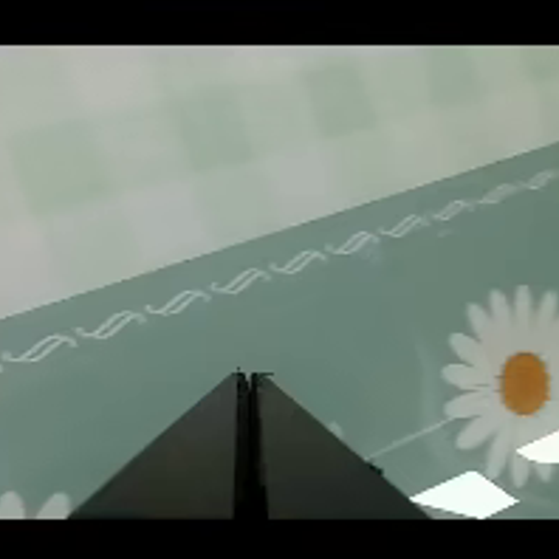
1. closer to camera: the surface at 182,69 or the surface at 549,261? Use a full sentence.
Comparing how far the surface at 182,69 and the surface at 549,261 are from the camera, the nearer is the surface at 182,69.
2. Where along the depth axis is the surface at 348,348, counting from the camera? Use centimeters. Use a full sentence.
The surface at 348,348 is at a depth of 37.4 cm.
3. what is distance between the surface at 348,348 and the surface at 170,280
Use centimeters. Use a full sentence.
In the real scene, the surface at 348,348 and the surface at 170,280 are separated by 10.7 cm, point to point.
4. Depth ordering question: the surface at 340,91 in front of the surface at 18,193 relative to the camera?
no
